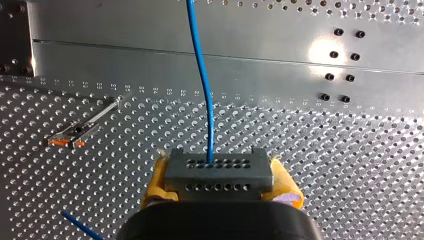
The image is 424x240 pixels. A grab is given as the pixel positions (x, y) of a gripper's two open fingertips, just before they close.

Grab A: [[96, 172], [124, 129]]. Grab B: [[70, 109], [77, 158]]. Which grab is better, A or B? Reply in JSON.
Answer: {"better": "B", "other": "misses"}

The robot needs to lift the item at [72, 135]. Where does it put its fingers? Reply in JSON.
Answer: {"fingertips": [[44, 141], [105, 124]]}

